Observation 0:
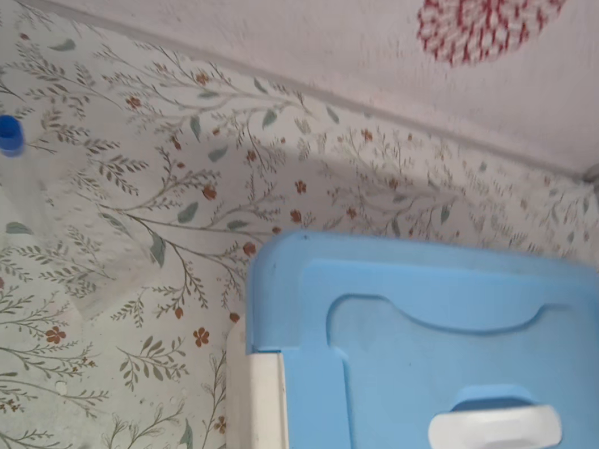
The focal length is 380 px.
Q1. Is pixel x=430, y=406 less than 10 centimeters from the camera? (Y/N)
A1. N.

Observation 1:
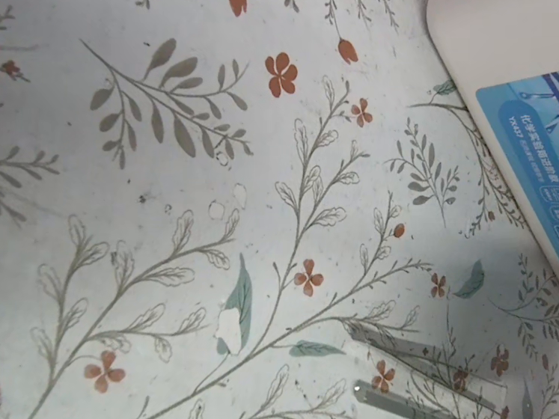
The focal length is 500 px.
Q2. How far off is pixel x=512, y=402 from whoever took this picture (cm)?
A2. 29.0

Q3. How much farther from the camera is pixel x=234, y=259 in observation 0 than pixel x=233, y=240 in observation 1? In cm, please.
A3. 21.6

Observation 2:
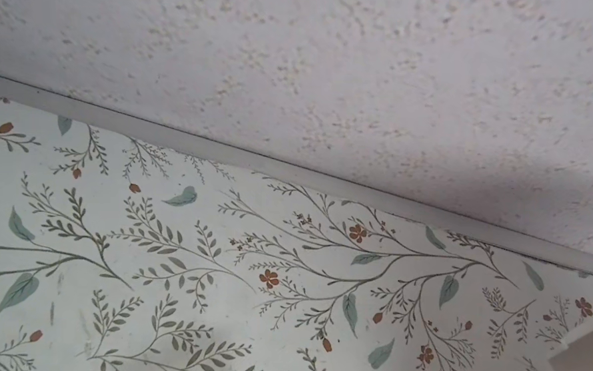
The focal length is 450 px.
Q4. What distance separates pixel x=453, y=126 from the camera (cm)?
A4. 38.6

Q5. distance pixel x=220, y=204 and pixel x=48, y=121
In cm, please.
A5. 14.6

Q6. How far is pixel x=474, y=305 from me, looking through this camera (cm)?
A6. 40.2

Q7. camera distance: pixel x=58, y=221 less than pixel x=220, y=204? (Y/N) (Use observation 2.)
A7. Y.

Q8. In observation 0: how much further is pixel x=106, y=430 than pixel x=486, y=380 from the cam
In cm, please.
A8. 4.1

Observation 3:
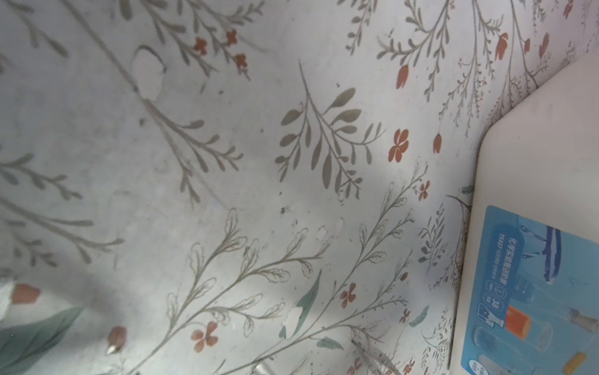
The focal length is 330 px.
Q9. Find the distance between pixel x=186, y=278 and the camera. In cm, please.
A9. 11.0

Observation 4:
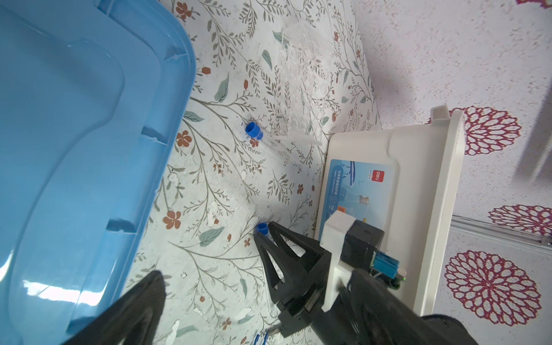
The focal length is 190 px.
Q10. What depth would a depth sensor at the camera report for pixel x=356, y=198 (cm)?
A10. 31.2

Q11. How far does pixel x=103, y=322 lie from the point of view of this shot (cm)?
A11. 6.3

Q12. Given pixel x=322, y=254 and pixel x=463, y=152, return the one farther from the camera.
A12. pixel x=463, y=152

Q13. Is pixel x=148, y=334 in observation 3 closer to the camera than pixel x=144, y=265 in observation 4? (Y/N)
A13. Y.

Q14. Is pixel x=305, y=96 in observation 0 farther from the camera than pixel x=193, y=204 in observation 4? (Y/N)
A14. Y.

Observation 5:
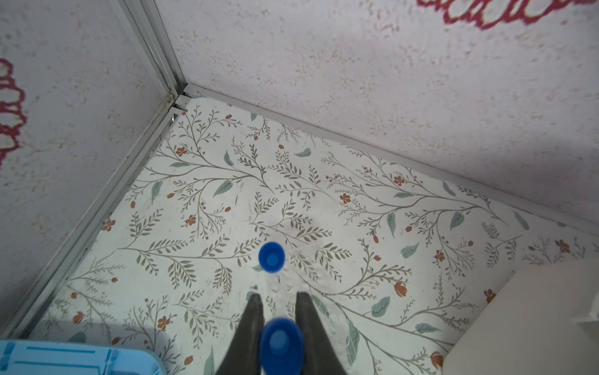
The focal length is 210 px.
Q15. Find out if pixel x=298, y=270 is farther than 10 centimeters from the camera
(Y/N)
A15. Y.

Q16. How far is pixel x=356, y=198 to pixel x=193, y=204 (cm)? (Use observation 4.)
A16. 25.0

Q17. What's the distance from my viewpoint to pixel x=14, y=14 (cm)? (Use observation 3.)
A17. 6.7

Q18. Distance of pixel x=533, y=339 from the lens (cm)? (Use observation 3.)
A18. 24.7

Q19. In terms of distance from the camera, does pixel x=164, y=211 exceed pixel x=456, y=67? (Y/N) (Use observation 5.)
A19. Y.

